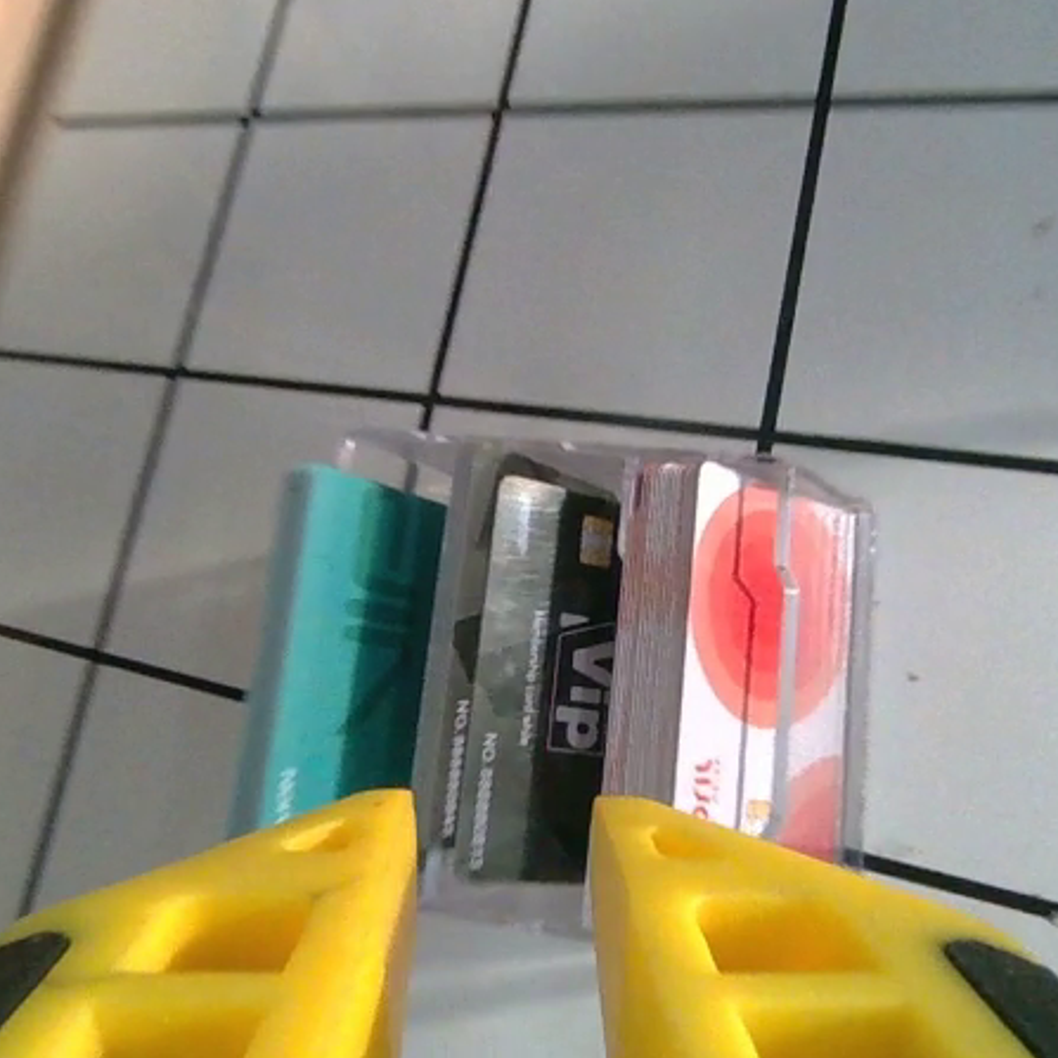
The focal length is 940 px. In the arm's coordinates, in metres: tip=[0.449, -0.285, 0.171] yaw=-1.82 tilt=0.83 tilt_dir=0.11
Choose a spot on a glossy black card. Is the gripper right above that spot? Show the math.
Glossy black card: pixel (529, 663)
Going straight down, the gripper lands at: (722, 816)
Gap right in the image ≈ -0.031 m
Gap up in the image ≈ 0.032 m
Image right, in the arm's axes = (cos(yaw), sin(yaw)) = (cos(-1.82), sin(-1.82)) = (-0.247, -0.969)
Image up, in the arm's axes = (-sin(yaw), cos(yaw)) = (0.969, -0.247)
Move = gap right · image right + gap up · image up = -0.031 · (-0.247, -0.969) + 0.032 · (0.969, -0.247) = (0.039, 0.022) m
Goal = tip + move = (0.449, -0.285) + (0.039, 0.022) = (0.488, -0.263) m
Distance to move = √(0.039² + 0.022²) = 0.045 m
Lined up (within 0.02 m)? 0.045 ≥ 0.02, so no
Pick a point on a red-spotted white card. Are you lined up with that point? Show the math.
Red-spotted white card: pixel (742, 640)
Going straight down, the gripper lands at: (722, 816)
Gap right in the image ≈ 0.012 m
Gap up in the image ≈ 0.036 m
Image right, in the arm's axes = (cos(yaw), sin(yaw)) = (cos(-1.82), sin(-1.82)) = (-0.247, -0.969)
Image up, in the arm's axes = (-sin(yaw), cos(yaw)) = (0.969, -0.247)
Move = gap right · image right + gap up · image up = 0.012 · (-0.247, -0.969) + 0.036 · (0.969, -0.247) = (0.032, -0.021) m
Goal = tip + move = (0.449, -0.285) + (0.032, -0.021) = (0.481, -0.306) m
Distance to move = √(0.032² + (-0.021)²) = 0.038 m
Lined up (within 0.02 m)? 0.038 ≥ 0.02, so no
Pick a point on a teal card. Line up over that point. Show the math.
Teal card: pixel (339, 640)
Going straight down, the gripper lands at: (722, 816)
Gap right in the image ≈ -0.068 m
Gap up in the image ≈ 0.036 m
Image right, in the arm's axes = (cos(yaw), sin(yaw)) = (cos(-1.82), sin(-1.82)) = (-0.247, -0.969)
Image up, in the arm's axes = (-sin(yaw), cos(yaw)) = (0.969, -0.247)
Move = gap right · image right + gap up · image up = -0.068 · (-0.247, -0.969) + 0.036 · (0.969, -0.247) = (0.052, 0.057) m
Goal = tip + move = (0.449, -0.285) + (0.052, 0.057) = (0.501, -0.228) m
Distance to move = √(0.052² + 0.057²) = 0.077 m
Lined up before the move (within 0.02 m)? 0.077 ≥ 0.02, so no
